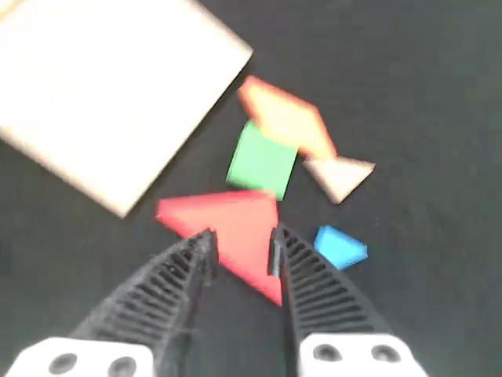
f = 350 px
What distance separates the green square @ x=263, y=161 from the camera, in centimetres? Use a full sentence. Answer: The depth of the green square @ x=263, y=161 is 20.3 cm.
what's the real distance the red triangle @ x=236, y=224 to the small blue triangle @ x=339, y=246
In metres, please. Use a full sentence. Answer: The small blue triangle @ x=339, y=246 lies at a distance from the red triangle @ x=236, y=224 of about 0.066 m.
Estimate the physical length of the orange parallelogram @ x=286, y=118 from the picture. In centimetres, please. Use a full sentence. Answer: The real-world length of the orange parallelogram @ x=286, y=118 comes to approximately 6.5 cm.
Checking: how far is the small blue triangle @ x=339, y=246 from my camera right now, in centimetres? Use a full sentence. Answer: Relative to the camera, the small blue triangle @ x=339, y=246 sits at a depth of 21.2 cm.
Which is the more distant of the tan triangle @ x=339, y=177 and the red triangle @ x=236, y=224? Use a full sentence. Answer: Depth comparison of the tan triangle @ x=339, y=177 and the red triangle @ x=236, y=224: the farther is the tan triangle.
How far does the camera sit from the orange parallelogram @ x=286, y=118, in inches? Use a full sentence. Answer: The orange parallelogram @ x=286, y=118 lies at roughly 8.3 in from the camera.
